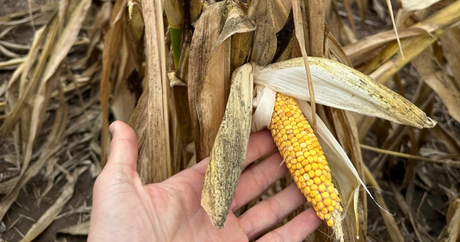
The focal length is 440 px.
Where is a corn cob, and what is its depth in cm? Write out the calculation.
Location: (306, 159)
Edge pixels: (276, 94), (339, 235)
Apparent span = sqrt((339 - 276)^2 + (235 - 94)^2) = 154 px
True span ≈ 12.4 cm
Depth = focal length * true span / apparent span = 440 * 12.4 / 154 = 35.4 cm
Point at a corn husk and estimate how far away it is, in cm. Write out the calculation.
Location: (341, 90)
Edge pixels: (258, 67), (435, 120)
Apparent span = sqrt((435 - 258)^2 + (120 - 67)^2) = 185 px
True span ≈ 14.7 cm
Depth = focal length * true span / apparent span = 440 * 14.7 / 185 = 35.0 cm
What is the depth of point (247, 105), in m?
0.35
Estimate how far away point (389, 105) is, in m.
0.34
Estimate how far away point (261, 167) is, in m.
0.42
